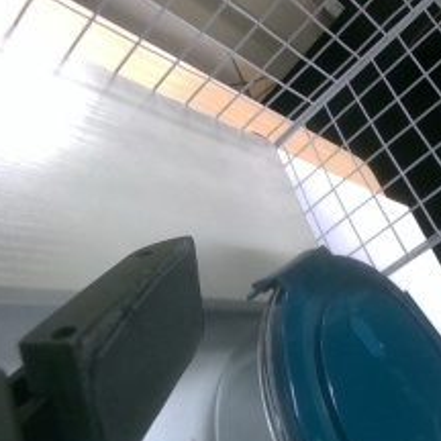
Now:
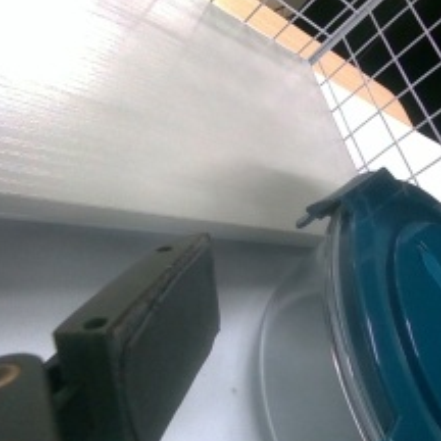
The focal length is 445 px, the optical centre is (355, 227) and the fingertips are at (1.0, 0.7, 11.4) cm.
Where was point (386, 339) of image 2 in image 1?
[307, 397]
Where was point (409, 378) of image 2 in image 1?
[327, 427]
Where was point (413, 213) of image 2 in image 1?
[346, 283]
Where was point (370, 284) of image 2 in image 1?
[296, 351]
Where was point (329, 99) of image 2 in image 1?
[292, 177]
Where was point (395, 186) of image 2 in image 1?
[331, 262]
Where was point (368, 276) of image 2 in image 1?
[295, 345]
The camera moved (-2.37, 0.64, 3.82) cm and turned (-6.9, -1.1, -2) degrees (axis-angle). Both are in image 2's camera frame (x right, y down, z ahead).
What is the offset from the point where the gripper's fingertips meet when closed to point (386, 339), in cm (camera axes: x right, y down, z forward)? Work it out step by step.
Same point in image 1: (307, 397)
Lens distortion: small
Corrected for the turn = (307, 397) rotated by (6.9, 1.1, 2) degrees = (312, 336)
Disparity in x = 312 - 386 = -74 px
Pixels from centre = 312 - 355 = -43 px
Depth = (focal length × move right - pixels from centre × move ahead) / disparity = (445 × (-2.37) - (-43) × 3.82) / (-74) = (-1054.65 - (-164.26)) / (-74) = -890.39 / (-74) = 12.0 cm
Right of the camera = (x - centre x) × depth / focal length = (386 - 355) × 12.0 / 445 = 0.8 cm
Down from the camera = (y - centre y) × depth / focal length = (339 - 227) × 12.0 / 445 = 3.0 cm
Offset = (right, down, depth) - fingertips = (0.8, 3.0, 12.0) - (1.0, 0.7, 11.4) = (-0.2, 2.3, 0.6) cm
Would the fingertips close on that exact spot? no
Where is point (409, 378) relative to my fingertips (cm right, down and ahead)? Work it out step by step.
Same point in image 1: (327, 427)
Lens distortion: small
Corrected for the turn = (327, 427) rotated by (6.9, 1.1, 2) degrees = (331, 365)
Disparity in x = 331 - 409 = -78 px
Pixels from centre = 331 - 355 = -24 px
Depth = (focal length × move right - pixels from centre × move ahead) / disparity = (445 × (-2.37) - (-24) × 3.82) / (-78) = (-1054.65 - (-91.68)) / (-78) = -962.97 / (-78) = 12.3 cm
Right of the camera = (x - centre x) × depth / focal length = (409 - 355) × 12.3 / 445 = 1.5 cm
Down from the camera = (y - centre y) × depth / focal length = (378 - 227) × 12.3 / 445 = 4.2 cm
Offset = (right, down, depth) - fingertips = (1.5, 4.2, 12.3) - (1.0, 0.7, 11.4) = (0.5, 3.5, 0.9) cm
Would the fingertips close on that exact spot? no
